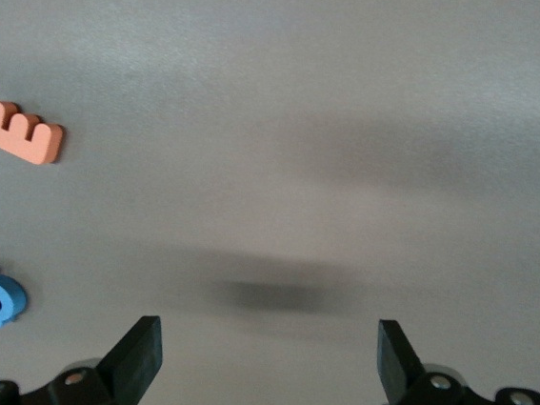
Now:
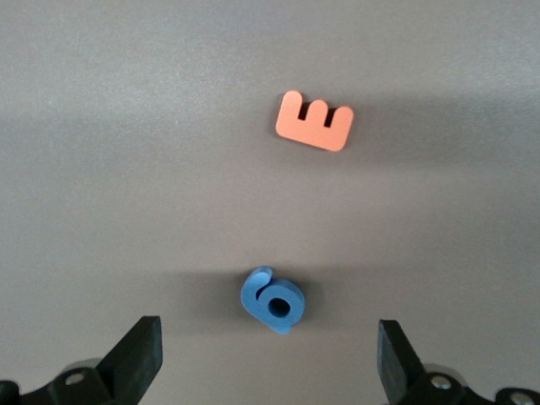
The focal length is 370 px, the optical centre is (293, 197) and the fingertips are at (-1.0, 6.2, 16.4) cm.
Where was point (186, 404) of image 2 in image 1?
out of view
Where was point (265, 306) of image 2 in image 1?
out of view
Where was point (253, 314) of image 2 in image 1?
out of view
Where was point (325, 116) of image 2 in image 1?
[26, 130]
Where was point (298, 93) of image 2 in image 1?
[0, 104]
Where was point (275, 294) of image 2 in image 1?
out of view
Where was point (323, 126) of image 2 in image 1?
[24, 139]
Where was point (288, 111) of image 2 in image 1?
out of view
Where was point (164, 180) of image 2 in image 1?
out of view
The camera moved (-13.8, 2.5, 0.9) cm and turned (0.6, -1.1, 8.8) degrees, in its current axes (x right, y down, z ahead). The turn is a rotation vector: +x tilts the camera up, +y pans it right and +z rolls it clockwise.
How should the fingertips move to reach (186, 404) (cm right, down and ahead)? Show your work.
In image 1: out of view, so can't triangulate
Estimated depth ~ 21.1 cm
Right of the camera = (x - centre x) * depth / focal length = (186 - 293) * 21.1 / 370 = -6.1 cm
Down from the camera = (y - centre y) * depth / focal length = (404 - 197) * 21.1 / 370 = 11.8 cm
Offset = (right, down, depth) - fingertips = (-6.1, 11.8, 21.1) - (-1.0, 6.2, 16.4) = (-5.1, 5.6, 4.7) cm
Between the fingers? no
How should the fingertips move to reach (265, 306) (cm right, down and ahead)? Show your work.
In image 1: out of view, so can't triangulate
Estimated depth ~ 18.5 cm
Right of the camera = (x - centre x) * depth / focal length = (265 - 293) * 18.5 / 370 = -1.4 cm
Down from the camera = (y - centre y) * depth / focal length = (306 - 197) * 18.5 / 370 = 5.5 cm
Offset = (right, down, depth) - fingertips = (-1.4, 5.5, 18.5) - (-1.0, 6.2, 16.4) = (-0.4, -0.7, 2.1) cm
Between the fingers? no
